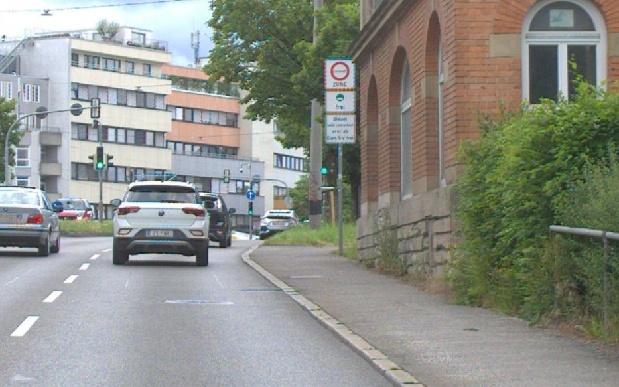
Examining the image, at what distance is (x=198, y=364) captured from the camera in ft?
60.9

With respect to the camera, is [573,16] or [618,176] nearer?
[618,176]

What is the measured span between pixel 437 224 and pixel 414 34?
468 cm

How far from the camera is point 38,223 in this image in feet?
145

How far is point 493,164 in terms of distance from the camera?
88.8 ft

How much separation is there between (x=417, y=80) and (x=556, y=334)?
1589 centimetres

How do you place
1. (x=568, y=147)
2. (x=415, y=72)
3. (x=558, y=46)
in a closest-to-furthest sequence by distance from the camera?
(x=568, y=147) < (x=558, y=46) < (x=415, y=72)

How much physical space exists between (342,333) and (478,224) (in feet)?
20.2

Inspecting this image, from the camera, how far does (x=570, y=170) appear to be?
22205 millimetres

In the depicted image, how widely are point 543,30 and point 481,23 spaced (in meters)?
0.80

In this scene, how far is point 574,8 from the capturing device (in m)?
29.0

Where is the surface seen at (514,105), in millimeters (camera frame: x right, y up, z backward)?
(2560, 1088, -28630)

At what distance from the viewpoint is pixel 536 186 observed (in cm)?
2356

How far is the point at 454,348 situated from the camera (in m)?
19.7

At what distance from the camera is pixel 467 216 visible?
2873 centimetres

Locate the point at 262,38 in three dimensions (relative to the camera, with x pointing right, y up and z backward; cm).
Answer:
(-162, 534, -7867)

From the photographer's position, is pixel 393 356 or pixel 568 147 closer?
pixel 393 356

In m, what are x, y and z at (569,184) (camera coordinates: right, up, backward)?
(2.53, 0.08, -22.30)

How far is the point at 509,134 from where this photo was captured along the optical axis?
27.4 metres

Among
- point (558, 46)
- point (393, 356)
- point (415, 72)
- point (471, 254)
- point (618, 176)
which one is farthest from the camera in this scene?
point (415, 72)

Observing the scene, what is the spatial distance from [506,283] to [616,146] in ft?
13.4

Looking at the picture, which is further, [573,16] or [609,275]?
[573,16]

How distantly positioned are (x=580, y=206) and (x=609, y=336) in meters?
2.30
